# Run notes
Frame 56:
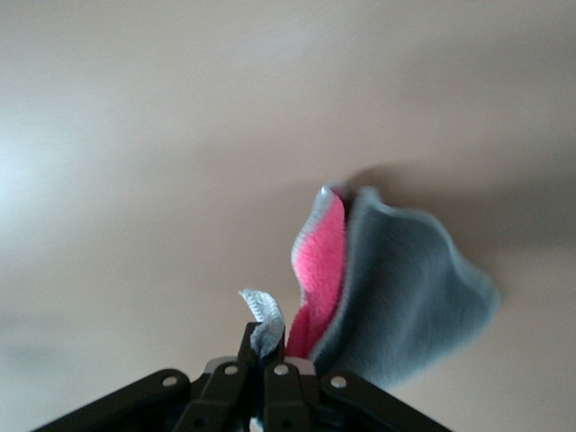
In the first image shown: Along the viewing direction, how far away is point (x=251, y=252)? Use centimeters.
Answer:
Approximately 33.3 centimetres.
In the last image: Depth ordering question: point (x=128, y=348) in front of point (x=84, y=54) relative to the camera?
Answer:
No.
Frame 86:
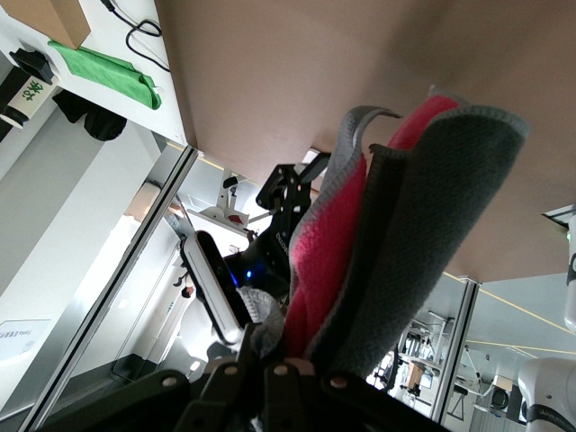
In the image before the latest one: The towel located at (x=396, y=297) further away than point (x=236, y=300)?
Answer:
No.
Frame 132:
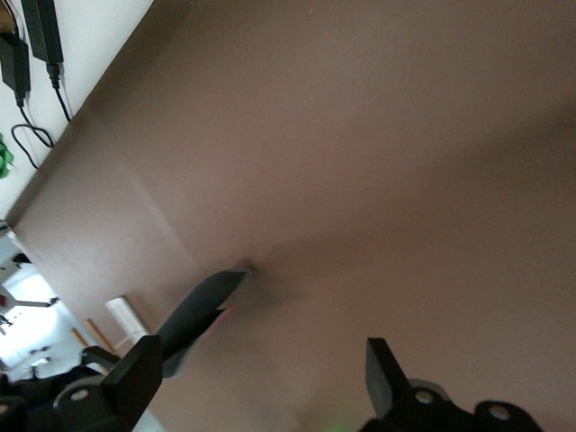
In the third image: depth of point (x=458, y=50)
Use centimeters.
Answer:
Approximately 37.0 centimetres.
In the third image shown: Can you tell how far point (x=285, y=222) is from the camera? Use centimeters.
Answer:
Approximately 58.9 centimetres.
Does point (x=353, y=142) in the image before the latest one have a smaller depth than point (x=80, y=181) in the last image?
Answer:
Yes.
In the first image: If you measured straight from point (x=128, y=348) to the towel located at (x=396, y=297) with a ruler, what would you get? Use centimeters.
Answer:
Approximately 42.8 centimetres.
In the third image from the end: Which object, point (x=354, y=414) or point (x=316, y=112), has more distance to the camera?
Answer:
Point (x=316, y=112).
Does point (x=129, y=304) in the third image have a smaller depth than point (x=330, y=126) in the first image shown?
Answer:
No.
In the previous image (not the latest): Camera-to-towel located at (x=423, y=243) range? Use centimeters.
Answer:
Approximately 13.8 centimetres.
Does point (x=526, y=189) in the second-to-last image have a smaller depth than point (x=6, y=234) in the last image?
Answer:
Yes.
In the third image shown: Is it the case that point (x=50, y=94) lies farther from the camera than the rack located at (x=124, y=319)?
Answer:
No.
